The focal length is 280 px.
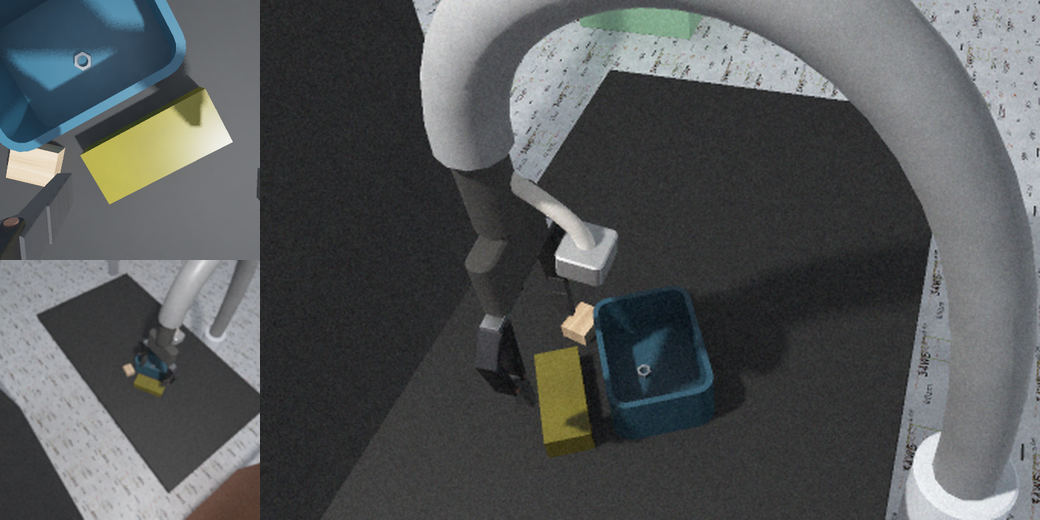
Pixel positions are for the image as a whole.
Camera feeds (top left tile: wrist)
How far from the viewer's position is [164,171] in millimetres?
214

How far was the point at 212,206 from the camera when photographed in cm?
24.5

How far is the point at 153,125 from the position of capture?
0.679 feet

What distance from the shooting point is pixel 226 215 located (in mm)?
245

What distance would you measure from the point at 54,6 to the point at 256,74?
6.75 inches

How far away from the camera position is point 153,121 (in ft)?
0.676

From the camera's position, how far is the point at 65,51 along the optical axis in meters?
0.225

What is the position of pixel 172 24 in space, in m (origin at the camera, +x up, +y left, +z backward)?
(0.064, -0.026, -0.162)

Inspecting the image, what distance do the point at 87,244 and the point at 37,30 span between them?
19.3 cm

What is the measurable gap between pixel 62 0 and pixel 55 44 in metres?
0.034

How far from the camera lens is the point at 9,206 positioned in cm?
26.3

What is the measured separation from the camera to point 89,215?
0.844 feet

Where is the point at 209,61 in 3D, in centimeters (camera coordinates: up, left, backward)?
(5.6, -6.5, -21.9)
